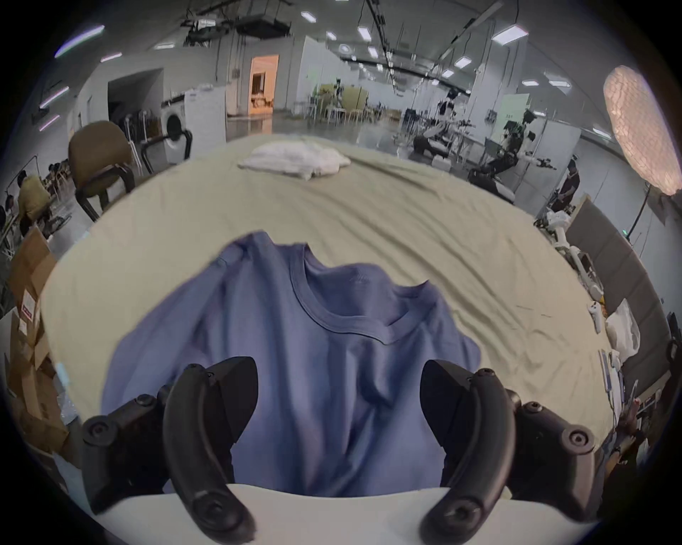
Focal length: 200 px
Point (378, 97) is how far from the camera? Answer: 459 centimetres.
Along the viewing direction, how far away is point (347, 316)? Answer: 20 centimetres.
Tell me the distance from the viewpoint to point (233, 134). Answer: 282 centimetres.
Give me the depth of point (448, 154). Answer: 295 centimetres.
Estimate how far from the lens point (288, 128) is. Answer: 329 centimetres.
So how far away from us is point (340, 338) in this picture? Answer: 19 centimetres.
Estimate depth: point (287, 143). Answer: 52 centimetres.
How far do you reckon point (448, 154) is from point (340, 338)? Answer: 409 centimetres.
